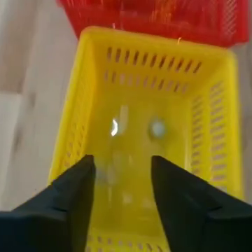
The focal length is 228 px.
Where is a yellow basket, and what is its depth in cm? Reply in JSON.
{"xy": [216, 133], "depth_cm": 16.1}
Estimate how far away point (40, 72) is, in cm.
21.7
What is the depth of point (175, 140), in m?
0.201
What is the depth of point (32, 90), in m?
0.211
